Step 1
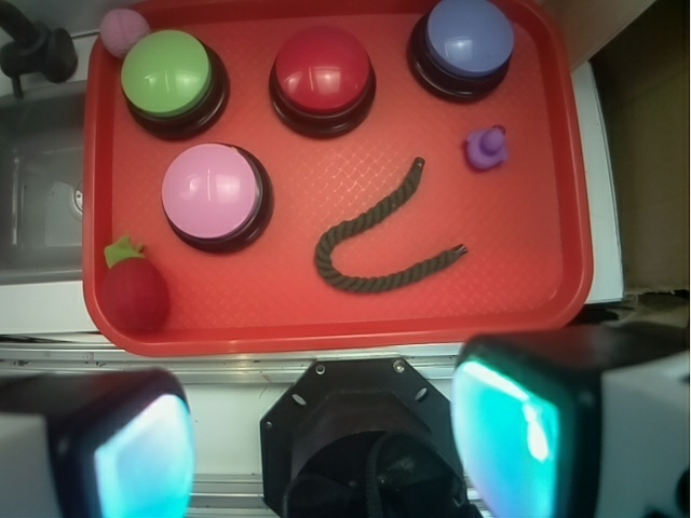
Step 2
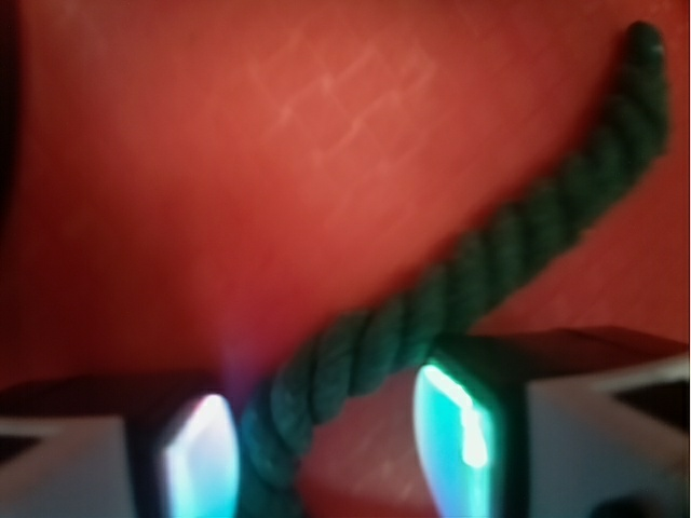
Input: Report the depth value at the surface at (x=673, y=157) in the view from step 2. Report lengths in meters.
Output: Roughly 0.082 m.
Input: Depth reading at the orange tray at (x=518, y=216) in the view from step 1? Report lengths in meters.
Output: Roughly 0.293 m.
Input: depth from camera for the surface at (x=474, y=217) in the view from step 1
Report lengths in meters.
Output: Roughly 0.292 m.
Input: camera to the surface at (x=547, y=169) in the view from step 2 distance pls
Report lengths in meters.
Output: Roughly 0.082 m.
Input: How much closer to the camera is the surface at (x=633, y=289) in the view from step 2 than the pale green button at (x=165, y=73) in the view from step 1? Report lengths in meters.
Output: 0.170 m.
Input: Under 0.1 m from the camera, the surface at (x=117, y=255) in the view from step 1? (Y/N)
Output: N.
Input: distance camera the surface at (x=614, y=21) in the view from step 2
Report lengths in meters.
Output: Roughly 0.077 m.
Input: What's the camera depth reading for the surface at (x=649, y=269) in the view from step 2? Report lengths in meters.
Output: Roughly 0.087 m.
